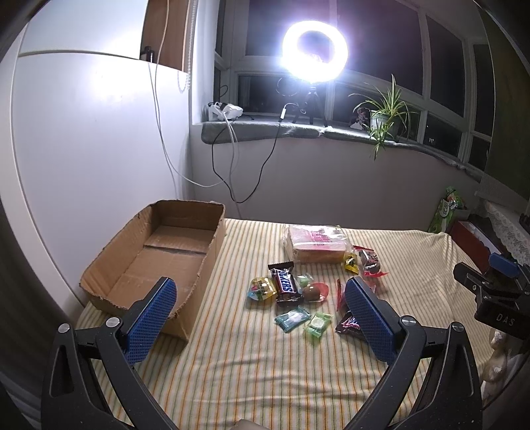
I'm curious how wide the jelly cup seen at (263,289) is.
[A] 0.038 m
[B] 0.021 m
[A]
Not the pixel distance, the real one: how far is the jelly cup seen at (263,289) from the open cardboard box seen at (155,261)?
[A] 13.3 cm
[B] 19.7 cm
[B]
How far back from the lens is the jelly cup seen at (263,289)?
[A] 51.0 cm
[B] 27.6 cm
[B]
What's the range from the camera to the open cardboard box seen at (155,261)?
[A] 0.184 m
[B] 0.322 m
[B]
